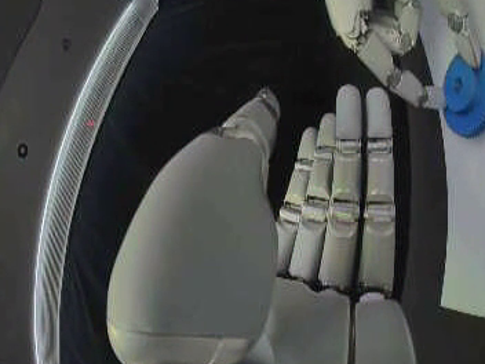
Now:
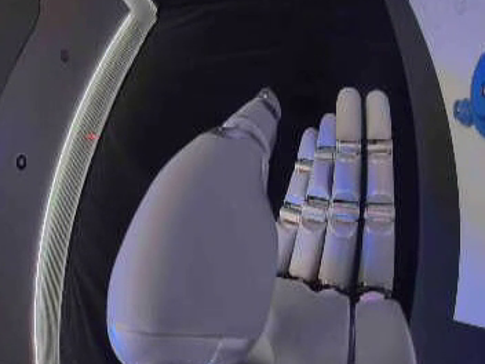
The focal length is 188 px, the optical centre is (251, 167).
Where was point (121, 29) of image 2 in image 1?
[123, 18]
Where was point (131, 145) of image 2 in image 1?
[132, 133]
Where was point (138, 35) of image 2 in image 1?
[139, 24]
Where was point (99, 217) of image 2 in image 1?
[99, 204]
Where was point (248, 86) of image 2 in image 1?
[248, 79]
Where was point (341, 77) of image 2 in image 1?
[341, 75]
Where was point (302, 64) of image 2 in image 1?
[302, 57]
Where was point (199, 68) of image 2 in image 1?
[200, 58]
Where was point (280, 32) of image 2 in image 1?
[281, 25]
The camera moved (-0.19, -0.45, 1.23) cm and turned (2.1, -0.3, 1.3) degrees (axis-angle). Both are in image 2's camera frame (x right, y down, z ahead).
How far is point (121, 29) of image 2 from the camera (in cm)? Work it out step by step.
Match in image 1: (123, 18)
Lens distortion: too large to triangulate
Estimated depth ~ 109.3 cm
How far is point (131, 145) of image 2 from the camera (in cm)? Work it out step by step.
Match in image 1: (132, 133)
Lens distortion: too large to triangulate
Estimated depth ~ 87.2 cm
